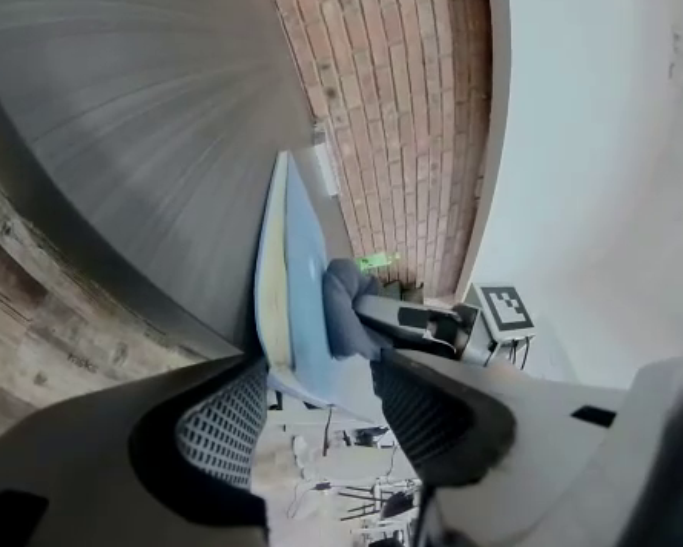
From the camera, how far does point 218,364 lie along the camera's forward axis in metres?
0.071

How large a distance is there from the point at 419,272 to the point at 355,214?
669 mm

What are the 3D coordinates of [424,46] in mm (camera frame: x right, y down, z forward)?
(285, -708, 519)

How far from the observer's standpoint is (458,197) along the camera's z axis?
3.366ft

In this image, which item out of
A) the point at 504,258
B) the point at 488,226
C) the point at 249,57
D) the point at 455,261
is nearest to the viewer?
the point at 249,57

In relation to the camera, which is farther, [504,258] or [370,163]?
[504,258]

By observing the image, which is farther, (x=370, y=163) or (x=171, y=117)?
(x=370, y=163)

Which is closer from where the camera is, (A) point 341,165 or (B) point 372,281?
(B) point 372,281

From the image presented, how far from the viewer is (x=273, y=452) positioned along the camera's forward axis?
4.322 feet

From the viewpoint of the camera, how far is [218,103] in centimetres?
9.8

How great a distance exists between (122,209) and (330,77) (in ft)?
2.625

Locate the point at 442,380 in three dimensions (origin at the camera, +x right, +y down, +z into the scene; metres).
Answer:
(0.032, 0.034, 0.069)

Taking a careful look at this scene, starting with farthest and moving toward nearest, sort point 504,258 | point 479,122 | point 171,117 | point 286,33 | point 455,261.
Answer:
1. point 455,261
2. point 504,258
3. point 479,122
4. point 286,33
5. point 171,117

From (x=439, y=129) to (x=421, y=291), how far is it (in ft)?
3.208

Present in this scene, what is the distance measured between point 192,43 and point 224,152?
64 mm

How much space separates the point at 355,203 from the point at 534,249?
1.177 meters

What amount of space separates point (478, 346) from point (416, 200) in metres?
0.943

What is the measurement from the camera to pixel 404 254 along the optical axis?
1.301 m

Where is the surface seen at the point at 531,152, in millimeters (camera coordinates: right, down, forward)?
(773, -449, 714)

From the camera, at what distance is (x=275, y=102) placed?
230mm

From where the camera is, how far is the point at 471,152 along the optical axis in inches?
33.25

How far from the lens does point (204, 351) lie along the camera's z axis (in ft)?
0.312

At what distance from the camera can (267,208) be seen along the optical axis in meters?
0.148
